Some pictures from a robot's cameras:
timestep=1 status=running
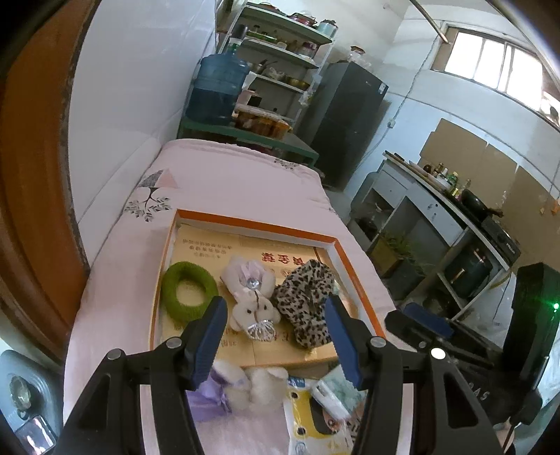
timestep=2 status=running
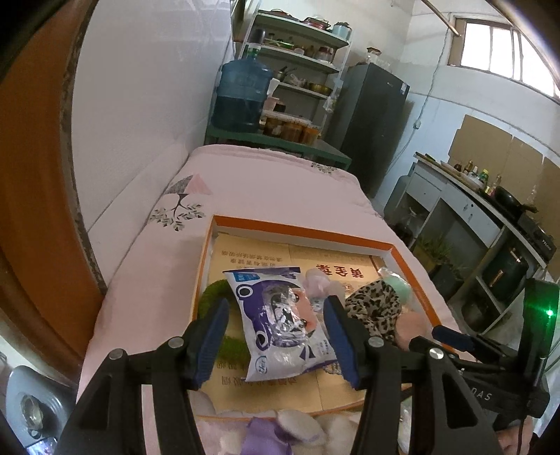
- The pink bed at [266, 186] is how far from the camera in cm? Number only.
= 46.7
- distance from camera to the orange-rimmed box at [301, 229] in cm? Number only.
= 29.7
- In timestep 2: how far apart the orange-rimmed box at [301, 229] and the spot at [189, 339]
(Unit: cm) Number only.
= 23.9
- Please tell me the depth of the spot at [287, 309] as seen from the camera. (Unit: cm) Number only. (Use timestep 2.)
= 16.4
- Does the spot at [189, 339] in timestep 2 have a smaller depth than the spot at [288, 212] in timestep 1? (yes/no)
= Yes.
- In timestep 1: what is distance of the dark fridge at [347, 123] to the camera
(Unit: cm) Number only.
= 196.9
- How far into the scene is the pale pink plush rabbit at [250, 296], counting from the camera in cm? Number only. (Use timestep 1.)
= 23.4
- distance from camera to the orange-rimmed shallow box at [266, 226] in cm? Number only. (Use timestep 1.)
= 36.1
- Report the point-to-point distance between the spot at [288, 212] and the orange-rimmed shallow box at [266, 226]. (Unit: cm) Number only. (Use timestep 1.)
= 15.2
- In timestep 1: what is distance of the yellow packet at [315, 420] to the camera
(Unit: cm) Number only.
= 15.8
